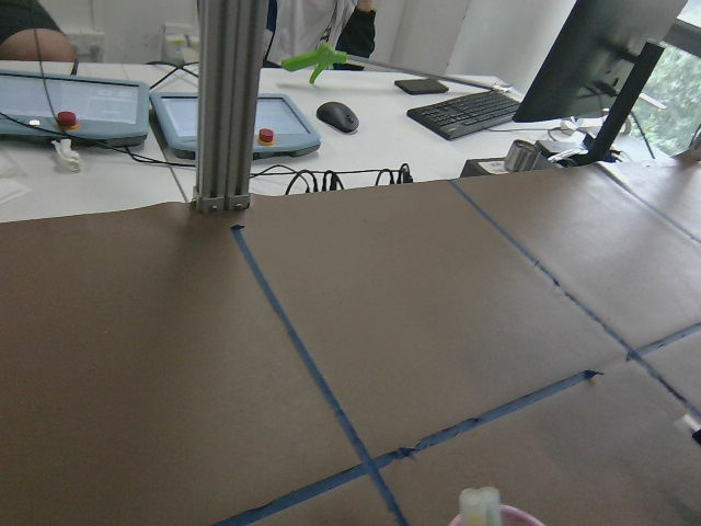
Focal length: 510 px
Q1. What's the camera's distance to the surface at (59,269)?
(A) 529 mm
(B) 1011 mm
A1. (A)

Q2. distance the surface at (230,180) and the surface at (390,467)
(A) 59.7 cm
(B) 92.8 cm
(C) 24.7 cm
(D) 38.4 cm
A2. (D)

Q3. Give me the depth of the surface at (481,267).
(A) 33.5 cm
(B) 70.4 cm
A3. (B)

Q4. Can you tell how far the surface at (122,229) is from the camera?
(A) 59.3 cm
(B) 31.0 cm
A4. (A)

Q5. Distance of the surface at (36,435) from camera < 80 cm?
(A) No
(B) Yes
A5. (B)

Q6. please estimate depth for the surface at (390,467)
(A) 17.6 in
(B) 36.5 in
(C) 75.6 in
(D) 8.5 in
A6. (A)

